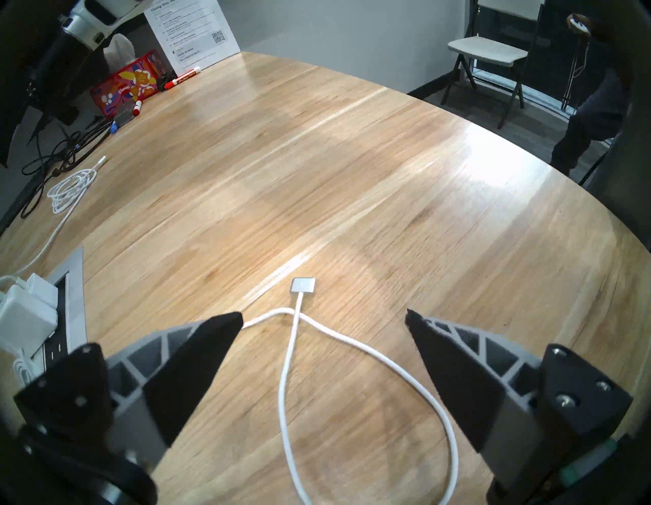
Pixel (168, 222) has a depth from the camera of 28 cm.
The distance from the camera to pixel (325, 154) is 29 cm.
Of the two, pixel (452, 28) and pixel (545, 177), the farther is pixel (452, 28).
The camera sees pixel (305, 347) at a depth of 17 cm.
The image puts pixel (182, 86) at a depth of 61 cm.
